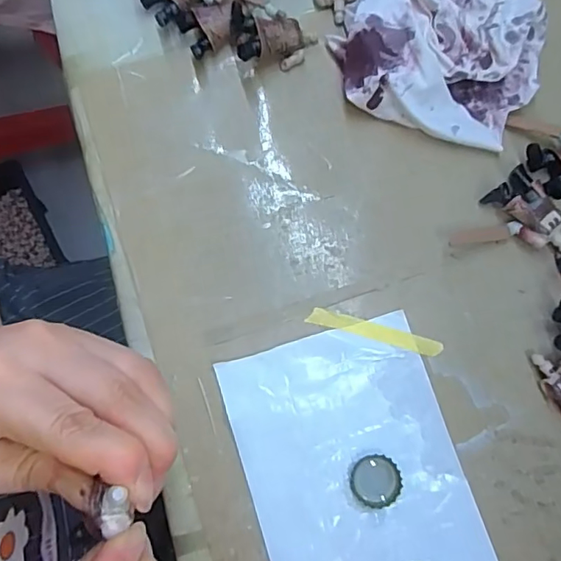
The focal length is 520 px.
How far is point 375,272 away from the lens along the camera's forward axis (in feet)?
1.063

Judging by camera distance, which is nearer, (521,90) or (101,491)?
(101,491)

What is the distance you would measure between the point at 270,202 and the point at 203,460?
16.3cm

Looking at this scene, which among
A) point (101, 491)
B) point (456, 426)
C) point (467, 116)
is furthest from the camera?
point (467, 116)

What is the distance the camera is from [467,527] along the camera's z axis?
294 mm

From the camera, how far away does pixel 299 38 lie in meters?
0.344

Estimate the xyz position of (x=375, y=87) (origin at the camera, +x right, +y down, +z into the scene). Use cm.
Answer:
(6.1, -12.3, 32.5)

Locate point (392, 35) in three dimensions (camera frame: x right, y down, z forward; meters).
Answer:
(0.072, -0.158, 0.328)

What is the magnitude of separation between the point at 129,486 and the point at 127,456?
0.035ft

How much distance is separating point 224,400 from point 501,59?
0.282m

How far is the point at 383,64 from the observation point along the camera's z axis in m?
0.322

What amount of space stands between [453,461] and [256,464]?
11.6 centimetres

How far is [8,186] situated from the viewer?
1096mm

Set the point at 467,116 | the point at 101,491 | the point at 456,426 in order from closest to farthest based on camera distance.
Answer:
the point at 101,491 < the point at 456,426 < the point at 467,116

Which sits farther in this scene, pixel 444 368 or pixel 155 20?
pixel 155 20

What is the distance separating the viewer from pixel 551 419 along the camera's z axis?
0.305 metres

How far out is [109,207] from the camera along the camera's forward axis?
0.338 m

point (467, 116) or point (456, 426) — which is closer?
point (456, 426)

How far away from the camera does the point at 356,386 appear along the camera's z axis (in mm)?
310

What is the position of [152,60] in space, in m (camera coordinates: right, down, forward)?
(-0.088, -0.153, 0.361)

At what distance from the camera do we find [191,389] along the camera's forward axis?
0.313 m

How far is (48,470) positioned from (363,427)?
173 millimetres

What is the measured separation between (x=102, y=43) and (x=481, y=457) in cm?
36.5
